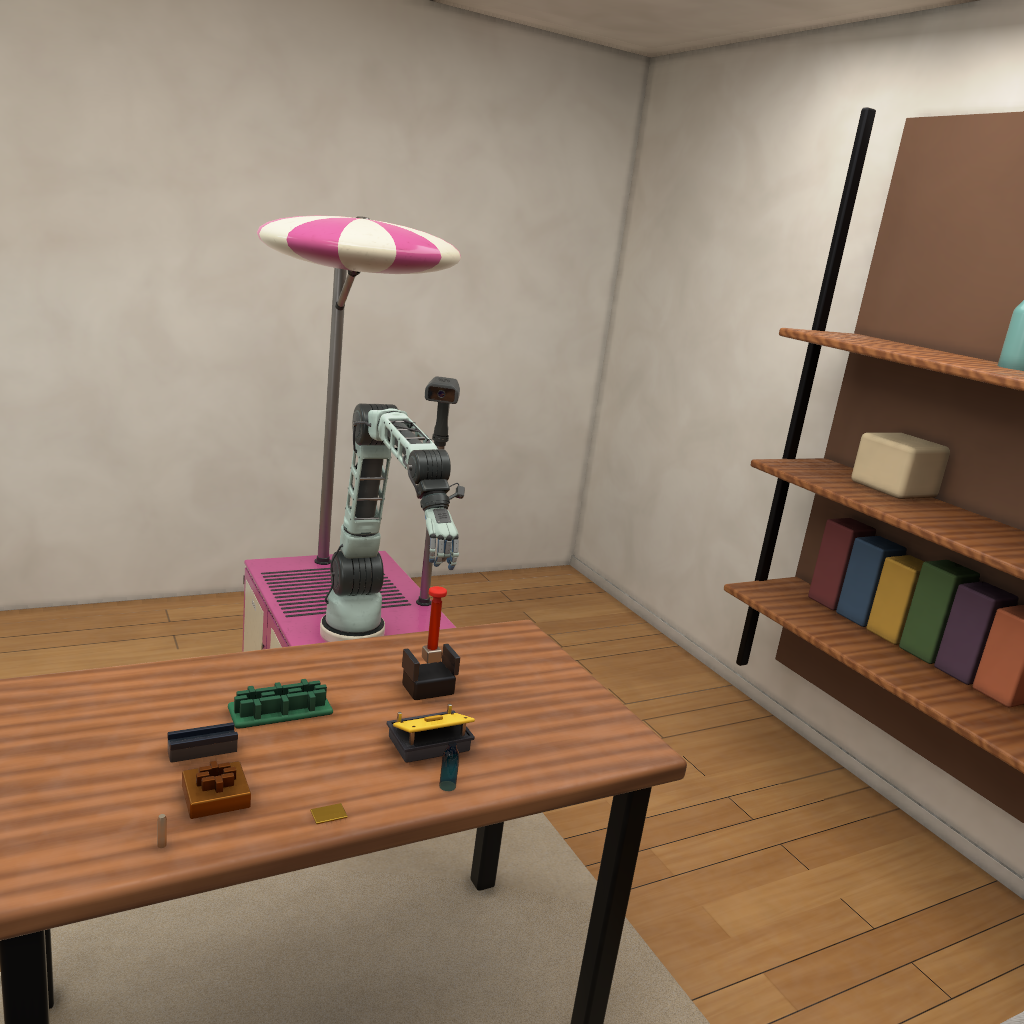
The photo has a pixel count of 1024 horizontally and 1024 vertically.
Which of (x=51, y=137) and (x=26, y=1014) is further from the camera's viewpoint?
(x=51, y=137)

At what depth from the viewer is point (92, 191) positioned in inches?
133.07

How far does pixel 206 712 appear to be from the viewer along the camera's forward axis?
5.771ft

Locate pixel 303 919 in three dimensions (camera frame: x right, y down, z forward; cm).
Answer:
(-55.9, 109.2, 232.6)

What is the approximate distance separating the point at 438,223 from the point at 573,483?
162.0cm

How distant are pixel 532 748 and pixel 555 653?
0.44 meters

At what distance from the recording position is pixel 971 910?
2.69 metres

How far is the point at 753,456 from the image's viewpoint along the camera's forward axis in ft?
12.35

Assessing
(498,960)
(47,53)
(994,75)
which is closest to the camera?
(498,960)

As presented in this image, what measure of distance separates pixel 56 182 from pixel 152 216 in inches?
13.81

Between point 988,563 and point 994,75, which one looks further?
point 994,75

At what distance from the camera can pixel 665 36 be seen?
381.3 centimetres

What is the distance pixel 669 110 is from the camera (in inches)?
163.96

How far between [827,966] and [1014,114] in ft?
8.48

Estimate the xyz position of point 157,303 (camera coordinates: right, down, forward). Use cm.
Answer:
(-147.7, -86.9, 361.8)

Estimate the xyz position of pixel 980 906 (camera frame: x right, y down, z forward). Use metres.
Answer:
(1.466, 1.234, 2.717)

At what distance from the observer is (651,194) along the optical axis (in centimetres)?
431.1

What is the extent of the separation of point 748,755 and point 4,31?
3823mm

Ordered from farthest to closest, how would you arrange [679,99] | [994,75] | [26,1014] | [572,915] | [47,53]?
1. [679,99]
2. [47,53]
3. [994,75]
4. [572,915]
5. [26,1014]

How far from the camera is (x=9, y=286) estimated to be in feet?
11.02

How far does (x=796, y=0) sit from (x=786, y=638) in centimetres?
238.4

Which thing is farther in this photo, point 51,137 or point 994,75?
point 51,137

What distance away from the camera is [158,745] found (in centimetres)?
163.6
